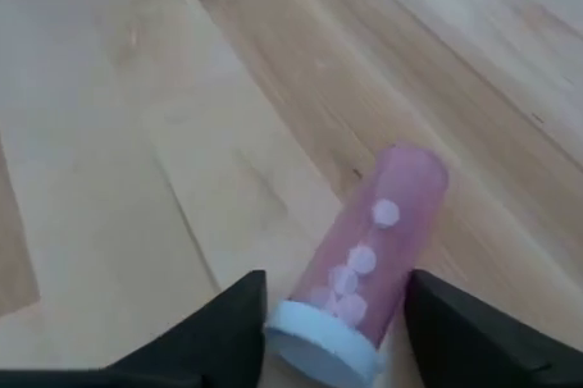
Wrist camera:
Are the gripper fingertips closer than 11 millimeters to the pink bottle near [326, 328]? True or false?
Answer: false
